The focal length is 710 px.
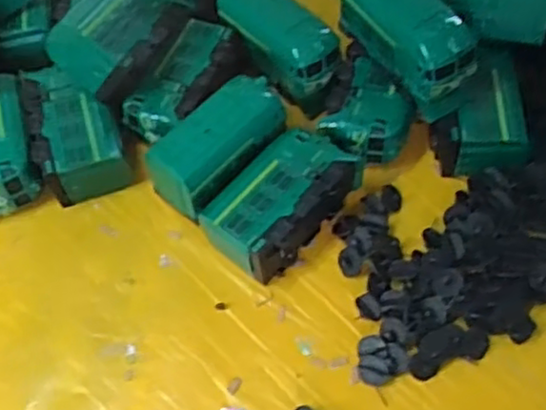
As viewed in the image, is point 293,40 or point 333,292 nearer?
point 333,292

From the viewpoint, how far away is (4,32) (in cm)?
50.6

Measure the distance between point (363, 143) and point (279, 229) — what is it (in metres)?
0.085

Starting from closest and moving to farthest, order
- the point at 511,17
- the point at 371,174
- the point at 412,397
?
1. the point at 412,397
2. the point at 511,17
3. the point at 371,174

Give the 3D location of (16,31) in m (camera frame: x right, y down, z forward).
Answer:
(-0.182, -0.123, 0.508)

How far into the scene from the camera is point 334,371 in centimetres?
39.8

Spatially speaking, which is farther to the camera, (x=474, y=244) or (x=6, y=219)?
(x=6, y=219)

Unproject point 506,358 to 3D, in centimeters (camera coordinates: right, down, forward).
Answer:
(12.9, 8.5, 39.2)

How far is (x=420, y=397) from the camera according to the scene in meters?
0.389

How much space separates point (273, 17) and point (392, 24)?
0.095 meters

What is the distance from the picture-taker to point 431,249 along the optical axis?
1.393 feet

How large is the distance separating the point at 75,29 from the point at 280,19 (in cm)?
13.3

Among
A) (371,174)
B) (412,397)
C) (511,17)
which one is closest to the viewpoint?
(412,397)

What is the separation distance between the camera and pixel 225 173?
0.427m

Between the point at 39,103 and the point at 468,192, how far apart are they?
28.1 centimetres

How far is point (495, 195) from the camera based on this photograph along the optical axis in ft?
1.425

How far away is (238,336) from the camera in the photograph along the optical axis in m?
0.415

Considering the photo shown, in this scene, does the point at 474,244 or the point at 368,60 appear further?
the point at 368,60

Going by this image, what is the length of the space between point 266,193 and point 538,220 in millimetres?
165

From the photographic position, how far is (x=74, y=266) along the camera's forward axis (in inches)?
17.61

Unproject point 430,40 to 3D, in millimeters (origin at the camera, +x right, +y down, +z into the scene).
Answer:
(90, -94, 404)

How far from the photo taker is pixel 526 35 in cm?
43.5
